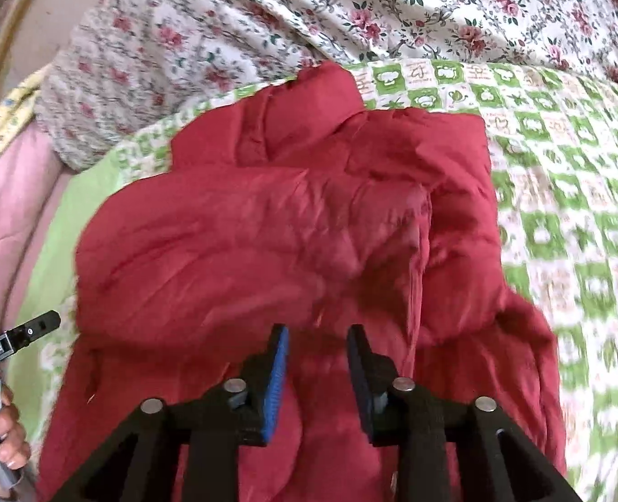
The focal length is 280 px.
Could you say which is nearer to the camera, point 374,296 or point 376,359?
point 376,359

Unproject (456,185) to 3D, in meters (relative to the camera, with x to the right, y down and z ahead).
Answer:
(0.092, -0.042, 0.156)

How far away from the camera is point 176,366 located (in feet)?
0.601

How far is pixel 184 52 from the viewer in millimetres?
316

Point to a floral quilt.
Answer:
[398, 8]

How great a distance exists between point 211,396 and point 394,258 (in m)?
0.112

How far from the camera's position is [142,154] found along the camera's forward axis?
0.463 meters

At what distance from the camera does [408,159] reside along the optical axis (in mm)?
167

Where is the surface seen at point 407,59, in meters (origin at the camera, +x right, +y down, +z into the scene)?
(0.129, -0.255, 0.291)

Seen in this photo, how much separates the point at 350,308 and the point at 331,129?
0.667 feet

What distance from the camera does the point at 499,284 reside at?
0.443 feet

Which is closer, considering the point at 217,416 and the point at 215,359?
the point at 217,416

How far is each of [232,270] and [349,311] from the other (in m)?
0.078

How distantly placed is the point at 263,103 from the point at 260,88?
9.0cm

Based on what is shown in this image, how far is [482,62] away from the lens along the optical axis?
0.273 m

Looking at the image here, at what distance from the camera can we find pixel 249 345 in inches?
6.57

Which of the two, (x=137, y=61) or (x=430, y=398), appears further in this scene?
(x=137, y=61)

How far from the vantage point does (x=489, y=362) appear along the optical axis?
117 mm
